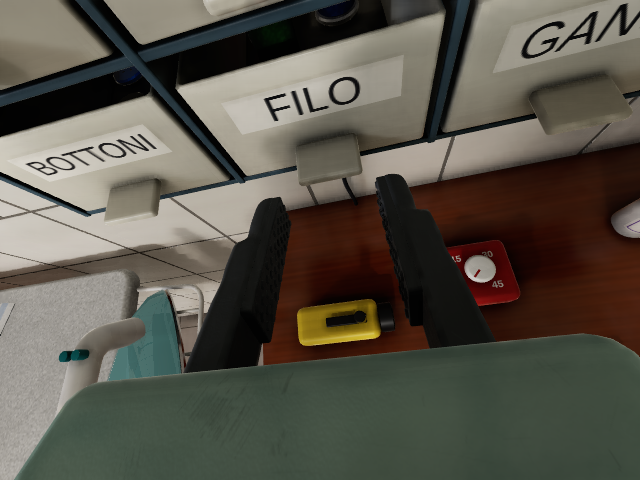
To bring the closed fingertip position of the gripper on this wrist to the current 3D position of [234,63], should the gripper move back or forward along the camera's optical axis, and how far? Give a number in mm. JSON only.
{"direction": "forward", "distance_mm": 32}

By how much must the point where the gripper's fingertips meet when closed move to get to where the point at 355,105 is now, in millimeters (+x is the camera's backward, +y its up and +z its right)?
(14, 32, 10)

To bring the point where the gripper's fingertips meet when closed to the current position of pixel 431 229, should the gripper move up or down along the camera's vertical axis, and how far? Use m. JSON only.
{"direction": "down", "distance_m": 0.021}

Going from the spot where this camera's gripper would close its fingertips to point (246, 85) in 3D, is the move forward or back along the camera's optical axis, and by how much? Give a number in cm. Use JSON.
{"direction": "back", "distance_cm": 2.8}

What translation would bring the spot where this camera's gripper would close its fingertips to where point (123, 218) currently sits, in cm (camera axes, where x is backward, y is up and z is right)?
(-1.2, -1.3, -10.5)

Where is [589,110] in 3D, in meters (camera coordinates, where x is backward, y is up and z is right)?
(-0.112, 0.051, 0.106)

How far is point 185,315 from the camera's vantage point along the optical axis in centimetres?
139.7

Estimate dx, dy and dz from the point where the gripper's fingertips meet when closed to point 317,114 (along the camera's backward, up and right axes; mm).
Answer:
(12, 29, -6)

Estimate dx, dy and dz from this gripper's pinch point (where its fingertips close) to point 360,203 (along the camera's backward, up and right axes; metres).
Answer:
(-0.332, 0.036, 0.061)

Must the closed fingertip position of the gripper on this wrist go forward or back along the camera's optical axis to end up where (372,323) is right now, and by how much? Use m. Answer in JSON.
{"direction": "forward", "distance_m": 0.227}

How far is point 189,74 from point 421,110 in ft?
0.321

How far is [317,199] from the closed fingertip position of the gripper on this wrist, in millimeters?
338

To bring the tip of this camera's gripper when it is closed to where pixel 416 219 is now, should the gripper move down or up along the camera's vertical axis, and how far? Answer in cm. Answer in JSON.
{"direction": "down", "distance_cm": 1.8}

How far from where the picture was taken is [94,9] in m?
0.079

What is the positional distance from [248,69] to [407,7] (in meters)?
0.080

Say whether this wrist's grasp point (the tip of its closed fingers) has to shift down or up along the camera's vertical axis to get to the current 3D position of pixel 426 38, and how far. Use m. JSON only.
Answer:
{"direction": "up", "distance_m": 0.044}

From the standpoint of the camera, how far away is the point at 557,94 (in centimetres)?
11.7

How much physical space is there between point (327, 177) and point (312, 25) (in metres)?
0.128

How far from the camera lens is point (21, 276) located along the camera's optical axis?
0.660 m

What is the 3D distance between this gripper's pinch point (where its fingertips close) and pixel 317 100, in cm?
3.7
